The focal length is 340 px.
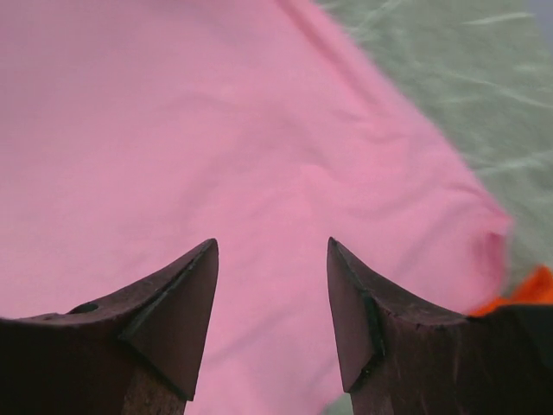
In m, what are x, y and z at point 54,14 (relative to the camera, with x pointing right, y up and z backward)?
(-0.222, 0.185, -0.326)

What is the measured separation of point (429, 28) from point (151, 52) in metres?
0.276

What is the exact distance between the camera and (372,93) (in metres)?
0.335

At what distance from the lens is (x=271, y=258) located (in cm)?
33.3

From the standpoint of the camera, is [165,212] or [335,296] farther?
[165,212]

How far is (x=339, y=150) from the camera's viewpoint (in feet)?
1.097

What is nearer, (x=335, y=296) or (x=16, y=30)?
(x=335, y=296)

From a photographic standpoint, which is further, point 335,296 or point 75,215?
point 75,215

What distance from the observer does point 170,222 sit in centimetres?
33.0

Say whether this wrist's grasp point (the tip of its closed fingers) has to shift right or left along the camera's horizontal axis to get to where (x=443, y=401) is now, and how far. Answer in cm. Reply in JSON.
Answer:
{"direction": "right", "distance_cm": 2.8}

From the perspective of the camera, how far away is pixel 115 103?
0.328 m

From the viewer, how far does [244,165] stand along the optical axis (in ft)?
1.089

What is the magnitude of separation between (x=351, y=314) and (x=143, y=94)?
1.027 ft

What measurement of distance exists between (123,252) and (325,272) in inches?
7.76

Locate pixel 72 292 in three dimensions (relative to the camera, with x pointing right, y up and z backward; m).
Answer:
(-0.205, -0.085, -0.327)

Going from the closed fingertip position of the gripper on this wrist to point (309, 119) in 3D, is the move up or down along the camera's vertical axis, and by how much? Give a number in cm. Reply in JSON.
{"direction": "up", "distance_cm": 10.3}

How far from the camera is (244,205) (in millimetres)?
332

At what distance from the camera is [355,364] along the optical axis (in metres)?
0.089

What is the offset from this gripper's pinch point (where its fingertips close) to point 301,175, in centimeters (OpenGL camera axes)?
(2.4, 4.8, -18.4)

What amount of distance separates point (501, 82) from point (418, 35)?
0.096m

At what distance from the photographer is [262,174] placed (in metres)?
0.332

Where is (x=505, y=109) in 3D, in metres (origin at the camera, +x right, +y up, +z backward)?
(0.224, 0.097, -0.339)

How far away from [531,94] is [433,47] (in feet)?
0.366

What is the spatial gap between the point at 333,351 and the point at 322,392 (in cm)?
4.3

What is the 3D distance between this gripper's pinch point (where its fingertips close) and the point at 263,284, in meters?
0.193
